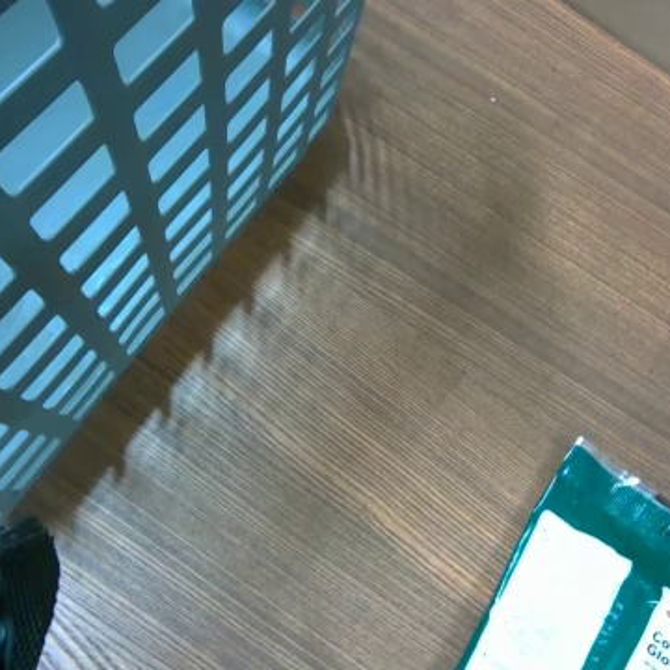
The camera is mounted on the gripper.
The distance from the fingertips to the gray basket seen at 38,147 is 4.1 inches.
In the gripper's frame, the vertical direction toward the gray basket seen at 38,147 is up.
